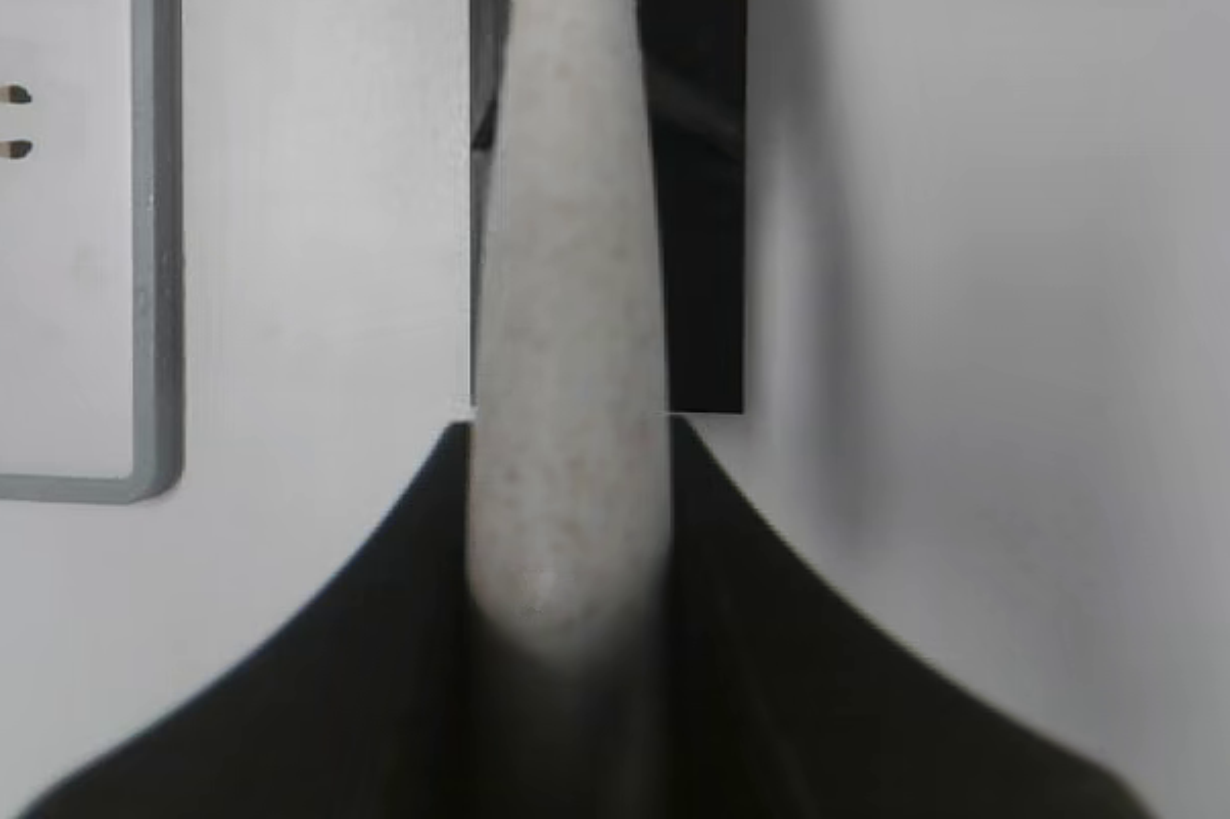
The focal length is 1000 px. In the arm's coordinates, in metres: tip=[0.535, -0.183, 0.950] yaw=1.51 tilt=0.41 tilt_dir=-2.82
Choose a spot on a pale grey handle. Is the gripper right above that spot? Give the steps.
Pale grey handle: pixel (560, 278)
Where the gripper would land: (570, 501)
Offset right in the picture ≈ 0.003 m
Offset up in the picture ≈ 0.028 m
Picture right, in the arm's axes = (cos(yaw), sin(yaw)) = (cos(1.51), sin(1.51)) = (0.061, 0.998)
Picture up, in the arm's axes = (-sin(yaw), cos(yaw)) = (-0.998, 0.061)
Move = offset right * picture right + offset up * picture up = 0.003 * (0.061, 0.998) + 0.028 * (-0.998, 0.061) = (-0.028, 0.005) m
Goal = tip + move = (0.535, -0.183) + (-0.028, 0.005) = (0.507, -0.178) m
Distance to move = sqrt((-0.028)^2 + 0.005^2) = 0.028 m
Lined up (within 0.02 m)? 0.028 >= 0.02, so no
